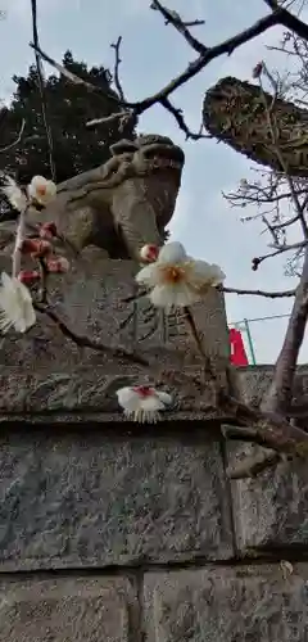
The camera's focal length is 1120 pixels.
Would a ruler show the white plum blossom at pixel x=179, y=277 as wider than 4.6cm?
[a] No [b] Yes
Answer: [a] No
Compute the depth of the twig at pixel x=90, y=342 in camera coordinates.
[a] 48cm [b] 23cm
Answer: [a] 48cm
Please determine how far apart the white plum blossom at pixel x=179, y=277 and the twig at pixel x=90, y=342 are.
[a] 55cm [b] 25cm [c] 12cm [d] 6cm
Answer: [d] 6cm
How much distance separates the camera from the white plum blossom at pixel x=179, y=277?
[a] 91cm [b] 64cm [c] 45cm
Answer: [c] 45cm
